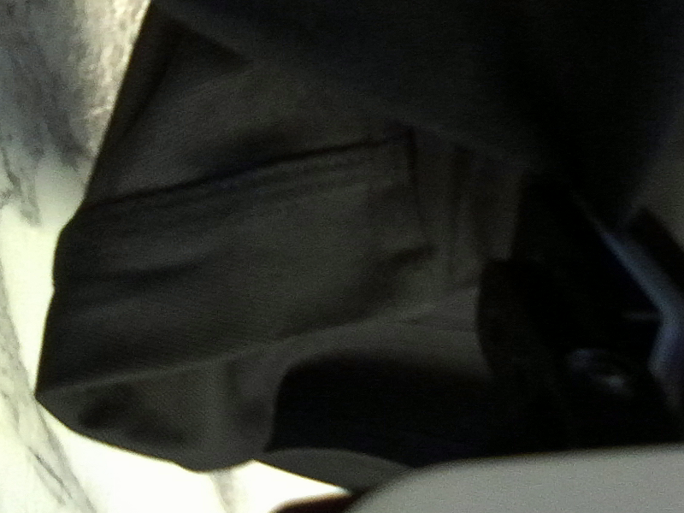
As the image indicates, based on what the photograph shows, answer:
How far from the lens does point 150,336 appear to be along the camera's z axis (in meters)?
0.181

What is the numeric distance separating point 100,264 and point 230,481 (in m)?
0.121

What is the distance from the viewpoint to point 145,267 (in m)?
0.180

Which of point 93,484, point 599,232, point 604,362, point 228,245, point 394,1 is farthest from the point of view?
point 93,484

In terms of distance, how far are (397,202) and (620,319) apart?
0.233ft

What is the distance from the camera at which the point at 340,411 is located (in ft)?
0.781

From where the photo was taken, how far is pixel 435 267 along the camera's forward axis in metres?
0.191

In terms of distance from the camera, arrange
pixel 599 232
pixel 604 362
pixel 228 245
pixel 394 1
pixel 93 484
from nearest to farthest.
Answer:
1. pixel 604 362
2. pixel 599 232
3. pixel 394 1
4. pixel 228 245
5. pixel 93 484

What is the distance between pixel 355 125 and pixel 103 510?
0.562 ft

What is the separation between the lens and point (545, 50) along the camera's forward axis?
0.532ft

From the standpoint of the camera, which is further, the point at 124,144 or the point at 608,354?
the point at 124,144

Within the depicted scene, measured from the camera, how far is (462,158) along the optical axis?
0.182m

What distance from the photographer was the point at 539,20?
0.162 m

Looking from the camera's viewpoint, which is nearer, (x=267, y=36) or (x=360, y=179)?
(x=267, y=36)

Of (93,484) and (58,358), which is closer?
(58,358)

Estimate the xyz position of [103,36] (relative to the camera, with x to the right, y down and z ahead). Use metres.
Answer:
(-0.051, -0.048, 0.194)

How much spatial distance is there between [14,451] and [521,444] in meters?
0.207

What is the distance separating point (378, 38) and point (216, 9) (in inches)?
1.12

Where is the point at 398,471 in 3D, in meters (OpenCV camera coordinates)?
(0.013, 0.053, 0.233)

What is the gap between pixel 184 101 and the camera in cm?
17.6

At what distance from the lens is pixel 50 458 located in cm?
27.6

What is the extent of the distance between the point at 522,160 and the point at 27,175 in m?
0.117

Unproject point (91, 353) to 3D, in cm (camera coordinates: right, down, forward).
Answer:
(-5.0, 1.9, 17.9)
